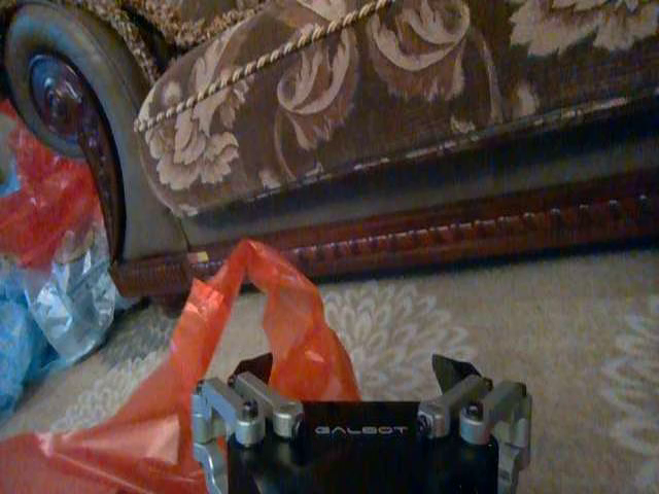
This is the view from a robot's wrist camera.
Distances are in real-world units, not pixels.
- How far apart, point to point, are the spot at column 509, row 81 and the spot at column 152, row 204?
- 72.3 cm.
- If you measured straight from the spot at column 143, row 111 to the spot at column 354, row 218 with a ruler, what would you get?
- 42.8 cm.
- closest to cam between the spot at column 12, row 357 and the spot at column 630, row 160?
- The spot at column 630, row 160.
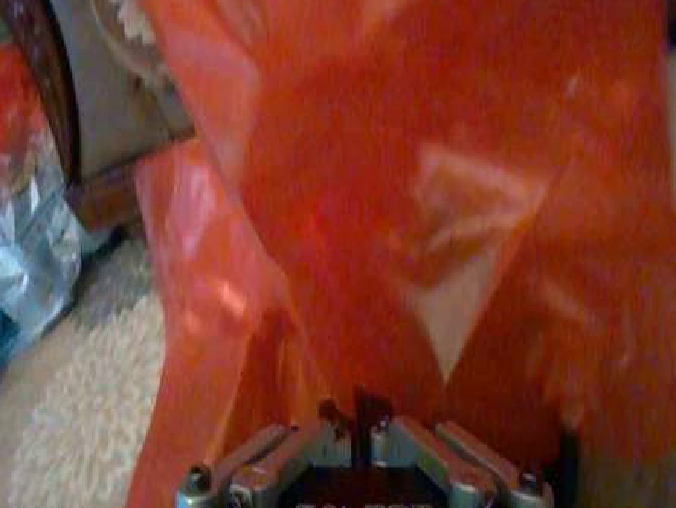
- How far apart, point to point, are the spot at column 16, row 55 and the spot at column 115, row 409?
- 53.2 cm.
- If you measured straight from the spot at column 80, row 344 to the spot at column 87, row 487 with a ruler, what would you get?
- 28.1 cm.
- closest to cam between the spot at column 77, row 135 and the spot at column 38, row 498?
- The spot at column 38, row 498.
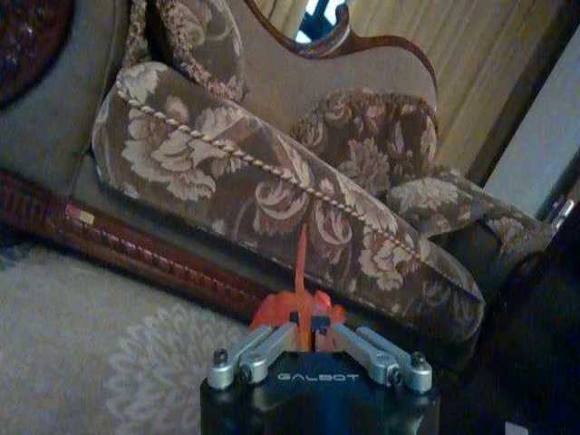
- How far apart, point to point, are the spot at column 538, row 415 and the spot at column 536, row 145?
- 214.8 cm.
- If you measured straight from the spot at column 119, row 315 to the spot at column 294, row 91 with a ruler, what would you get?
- 113.0 cm.
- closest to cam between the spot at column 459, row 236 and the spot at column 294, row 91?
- The spot at column 459, row 236.
